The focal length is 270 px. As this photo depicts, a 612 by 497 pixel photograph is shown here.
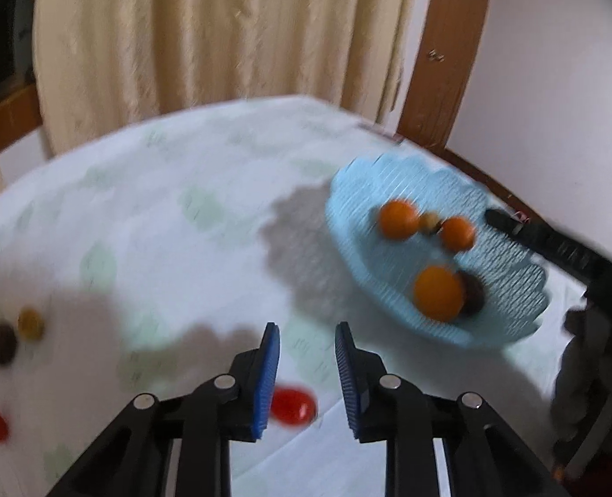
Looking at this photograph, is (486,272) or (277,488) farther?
(486,272)

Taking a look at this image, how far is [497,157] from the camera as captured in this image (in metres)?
1.847

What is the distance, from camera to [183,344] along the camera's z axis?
16.2cm

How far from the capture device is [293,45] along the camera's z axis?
2.153 feet

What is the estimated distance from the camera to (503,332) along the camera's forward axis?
16.1cm

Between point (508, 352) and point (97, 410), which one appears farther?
point (508, 352)

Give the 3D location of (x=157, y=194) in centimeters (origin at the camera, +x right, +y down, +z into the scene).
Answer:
(-16.7, -6.2, 26.9)

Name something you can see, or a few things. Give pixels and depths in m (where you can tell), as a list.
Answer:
- red tomato (292, 404): 0.122 m
- yellow fruit (31, 325)
- light blue lattice basket (518, 288): 0.192 m
- dark fruit (3, 345)

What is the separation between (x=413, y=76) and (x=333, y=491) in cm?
171.5

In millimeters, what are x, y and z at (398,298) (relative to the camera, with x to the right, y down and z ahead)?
(54, 28, 149)

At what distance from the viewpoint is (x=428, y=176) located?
0.275m

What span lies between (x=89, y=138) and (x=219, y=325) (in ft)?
2.056

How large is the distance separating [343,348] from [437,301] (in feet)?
0.367

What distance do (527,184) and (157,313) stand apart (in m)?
2.609

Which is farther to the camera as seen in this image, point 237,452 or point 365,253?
point 365,253

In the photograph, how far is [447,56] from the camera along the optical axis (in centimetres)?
130.5

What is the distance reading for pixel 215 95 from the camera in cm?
62.8

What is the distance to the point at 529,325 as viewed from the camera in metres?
0.142
